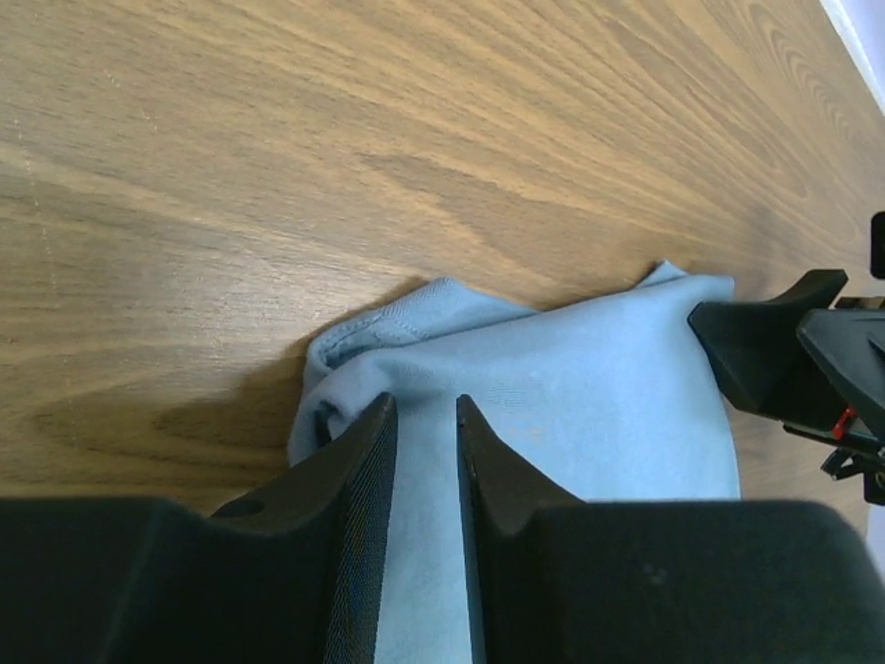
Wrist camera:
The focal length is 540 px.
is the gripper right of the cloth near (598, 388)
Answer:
no
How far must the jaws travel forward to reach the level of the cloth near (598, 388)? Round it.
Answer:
~4 centimetres
